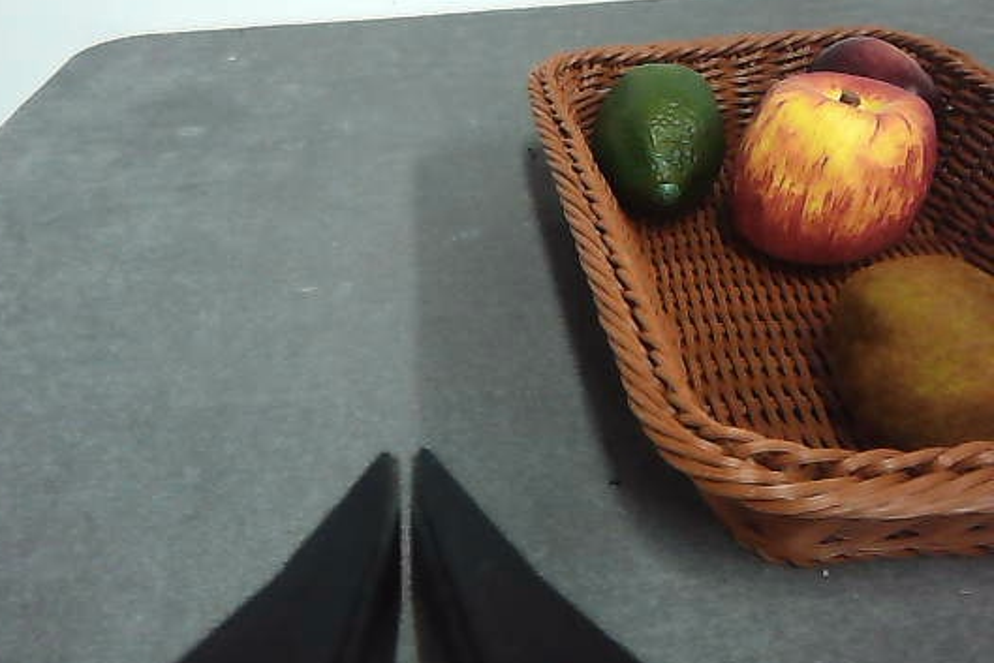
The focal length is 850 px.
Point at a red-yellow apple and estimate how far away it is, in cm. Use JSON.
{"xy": [837, 149], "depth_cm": 30.2}
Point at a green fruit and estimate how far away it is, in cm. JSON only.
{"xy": [658, 130], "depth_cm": 35.3}
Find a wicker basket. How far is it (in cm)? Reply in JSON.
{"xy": [713, 325], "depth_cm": 31.6}
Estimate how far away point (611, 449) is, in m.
0.279
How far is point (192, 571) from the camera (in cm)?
25.0
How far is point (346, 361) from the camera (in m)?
0.327
